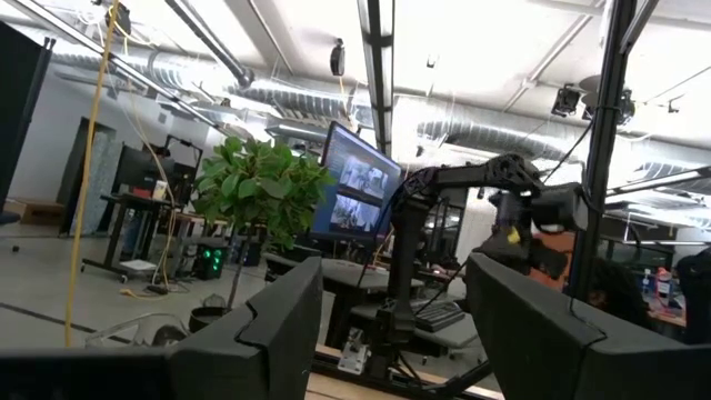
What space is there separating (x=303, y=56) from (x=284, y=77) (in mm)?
502

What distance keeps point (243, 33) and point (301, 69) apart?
30.27 inches

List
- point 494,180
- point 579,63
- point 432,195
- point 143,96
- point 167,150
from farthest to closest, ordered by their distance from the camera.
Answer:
point 143,96 > point 167,150 > point 579,63 > point 432,195 > point 494,180

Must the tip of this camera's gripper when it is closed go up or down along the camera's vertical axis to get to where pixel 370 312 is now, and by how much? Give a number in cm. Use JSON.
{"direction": "down", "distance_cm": 31.8}

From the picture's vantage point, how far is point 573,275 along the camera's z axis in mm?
745

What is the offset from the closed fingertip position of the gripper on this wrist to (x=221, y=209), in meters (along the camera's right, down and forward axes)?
(-0.223, -0.010, 0.449)

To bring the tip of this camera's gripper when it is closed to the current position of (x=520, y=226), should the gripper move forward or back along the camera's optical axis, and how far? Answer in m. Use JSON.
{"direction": "forward", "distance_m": 0.461}

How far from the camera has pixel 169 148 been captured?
5.074 m

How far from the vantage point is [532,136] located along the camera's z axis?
160.06 inches

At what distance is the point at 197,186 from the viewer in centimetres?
57.5

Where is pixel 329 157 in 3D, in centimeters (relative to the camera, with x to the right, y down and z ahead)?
(-10.1, -16.1, 125.2)

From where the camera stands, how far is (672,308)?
3931 mm

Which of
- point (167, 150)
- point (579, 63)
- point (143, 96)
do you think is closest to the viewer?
point (579, 63)

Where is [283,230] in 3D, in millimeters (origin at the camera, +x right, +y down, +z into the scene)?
(-130, 47, 627)

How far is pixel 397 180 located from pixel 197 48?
3.902 meters

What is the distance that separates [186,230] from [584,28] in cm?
463.0

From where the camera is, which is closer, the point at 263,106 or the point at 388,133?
the point at 388,133

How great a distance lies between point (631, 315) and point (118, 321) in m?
3.304

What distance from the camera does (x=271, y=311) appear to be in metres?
0.071

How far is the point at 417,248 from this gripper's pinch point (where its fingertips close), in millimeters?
690

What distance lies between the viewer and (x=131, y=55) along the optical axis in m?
4.607

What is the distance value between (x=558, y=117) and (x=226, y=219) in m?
4.490

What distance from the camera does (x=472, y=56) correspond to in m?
3.466

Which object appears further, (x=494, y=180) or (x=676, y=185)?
(x=676, y=185)

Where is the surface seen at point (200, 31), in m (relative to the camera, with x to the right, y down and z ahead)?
(-1.630, -1.776, 3.683)

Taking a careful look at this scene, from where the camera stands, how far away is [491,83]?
380.7 cm

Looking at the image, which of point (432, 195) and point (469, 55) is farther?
point (469, 55)
